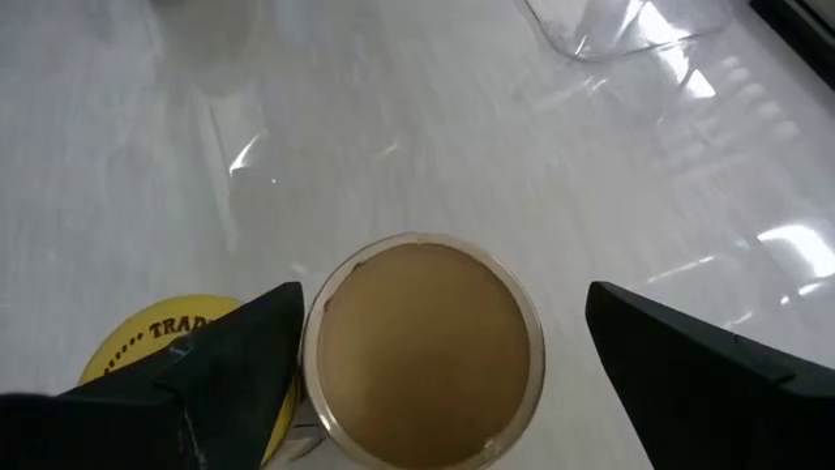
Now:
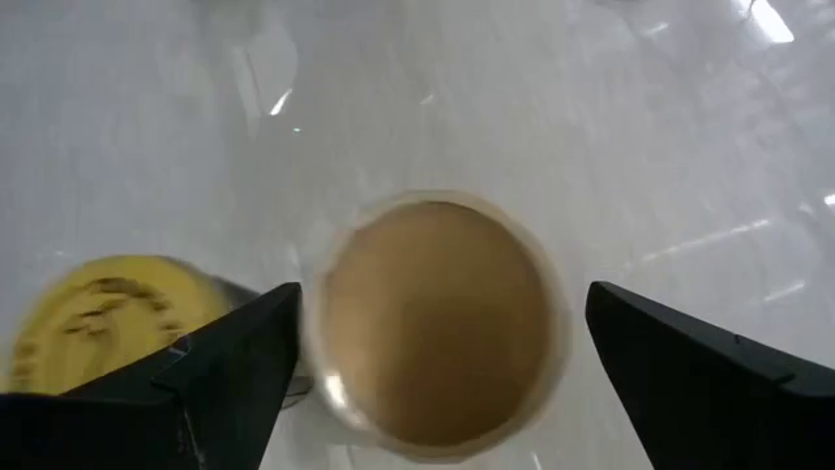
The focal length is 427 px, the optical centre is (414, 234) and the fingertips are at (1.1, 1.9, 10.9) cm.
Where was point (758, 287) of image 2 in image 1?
[717, 317]
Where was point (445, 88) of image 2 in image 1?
[424, 138]
